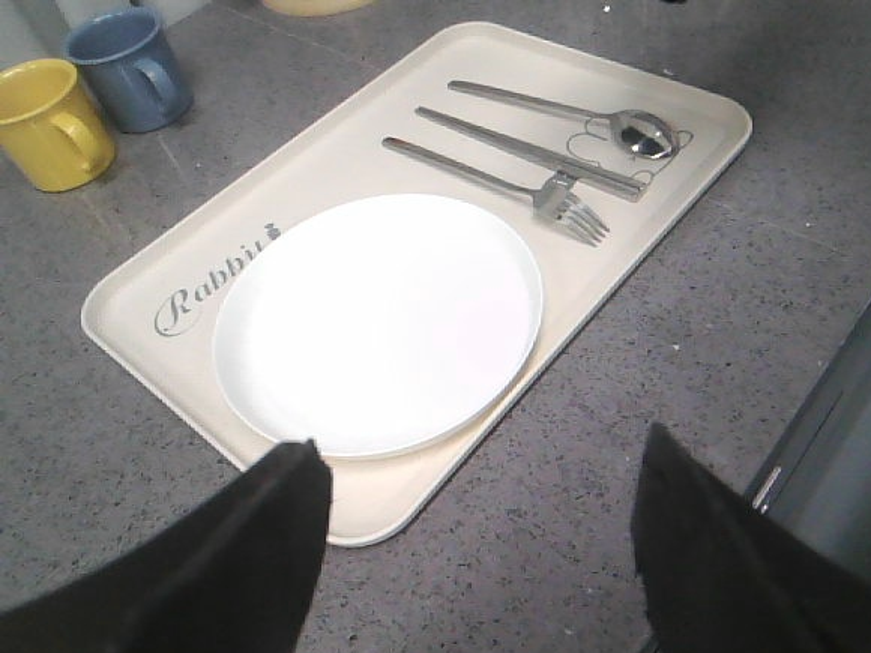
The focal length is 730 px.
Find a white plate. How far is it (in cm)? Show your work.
Location: (385, 318)
Edges: (218, 379), (538, 273)
Apparent span = sqrt((538 - 218)^2 + (379 - 273)^2) = 337 px
Physical span: about 18.1 cm
Distance from the camera = focal length * physical span / apparent span = 730 * 18.1 / 337 = 39.2 cm
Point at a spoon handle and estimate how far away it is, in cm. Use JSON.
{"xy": [496, 93], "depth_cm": 54.3}
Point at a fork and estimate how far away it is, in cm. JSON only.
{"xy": [559, 206], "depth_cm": 44.5}
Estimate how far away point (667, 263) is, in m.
0.424
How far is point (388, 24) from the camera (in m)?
0.633
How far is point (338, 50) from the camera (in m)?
0.619
